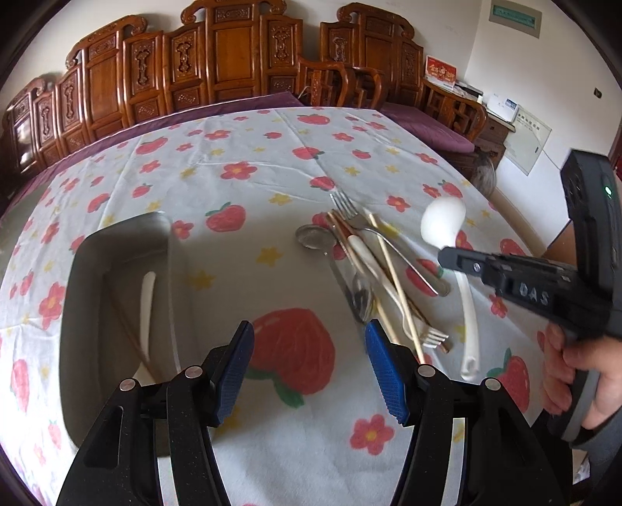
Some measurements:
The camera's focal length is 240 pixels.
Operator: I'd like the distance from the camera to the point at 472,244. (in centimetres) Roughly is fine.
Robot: Around 29 centimetres.
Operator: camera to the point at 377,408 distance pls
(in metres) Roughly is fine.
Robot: It's 0.16 metres away.
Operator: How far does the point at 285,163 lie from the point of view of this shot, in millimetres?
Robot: Looks like 353 millimetres.
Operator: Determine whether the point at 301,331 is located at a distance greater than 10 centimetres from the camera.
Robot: yes
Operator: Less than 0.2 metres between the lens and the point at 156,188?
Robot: no
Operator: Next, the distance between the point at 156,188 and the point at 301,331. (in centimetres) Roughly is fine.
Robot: Around 31 centimetres, point to point.
